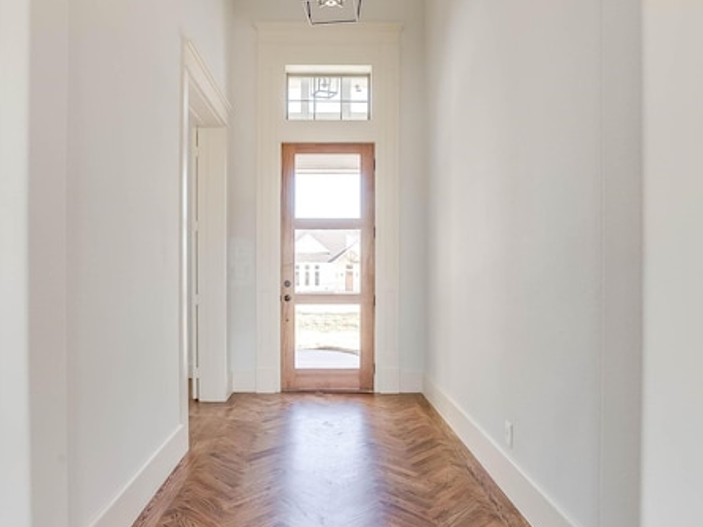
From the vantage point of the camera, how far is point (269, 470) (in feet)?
8.40

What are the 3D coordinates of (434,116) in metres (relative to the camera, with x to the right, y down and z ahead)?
(0.70, -1.26, 4.06)

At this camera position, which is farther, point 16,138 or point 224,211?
point 224,211

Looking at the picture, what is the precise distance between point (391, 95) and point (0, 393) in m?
4.02

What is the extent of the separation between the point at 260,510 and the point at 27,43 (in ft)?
6.60

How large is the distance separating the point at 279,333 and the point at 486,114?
2657 millimetres

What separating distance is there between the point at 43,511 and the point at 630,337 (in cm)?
170

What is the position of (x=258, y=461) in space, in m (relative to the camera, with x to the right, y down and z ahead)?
(-0.56, 1.18, 2.70)

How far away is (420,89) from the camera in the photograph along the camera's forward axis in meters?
4.48

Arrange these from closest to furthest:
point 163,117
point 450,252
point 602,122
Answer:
point 602,122 → point 163,117 → point 450,252

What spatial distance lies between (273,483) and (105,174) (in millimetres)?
1727

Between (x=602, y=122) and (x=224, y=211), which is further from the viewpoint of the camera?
(x=224, y=211)

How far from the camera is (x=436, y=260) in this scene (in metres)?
3.96

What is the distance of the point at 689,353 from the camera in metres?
1.28

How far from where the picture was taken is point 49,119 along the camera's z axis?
1300mm

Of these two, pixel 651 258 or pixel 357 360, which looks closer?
pixel 651 258

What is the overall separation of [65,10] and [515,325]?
218 cm

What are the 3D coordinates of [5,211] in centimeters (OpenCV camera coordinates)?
(-92, -14, 119)

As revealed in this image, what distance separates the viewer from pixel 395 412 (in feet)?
12.3

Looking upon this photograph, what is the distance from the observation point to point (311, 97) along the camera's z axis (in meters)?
4.51

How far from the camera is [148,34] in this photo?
2.26m

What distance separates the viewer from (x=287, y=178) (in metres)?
4.43

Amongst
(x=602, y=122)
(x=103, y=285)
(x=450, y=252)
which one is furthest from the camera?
(x=450, y=252)
